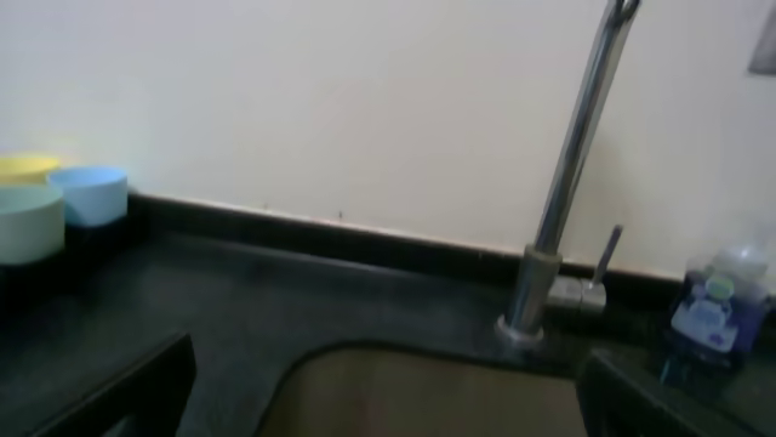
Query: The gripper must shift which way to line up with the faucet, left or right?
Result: right
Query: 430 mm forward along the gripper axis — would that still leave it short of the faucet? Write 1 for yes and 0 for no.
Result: 0
